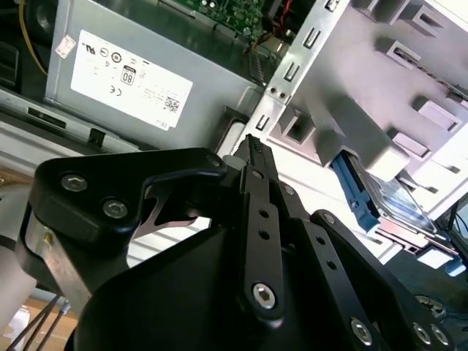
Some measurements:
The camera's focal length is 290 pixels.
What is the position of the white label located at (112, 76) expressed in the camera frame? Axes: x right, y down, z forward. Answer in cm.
(-8.2, -6.6, 19.8)
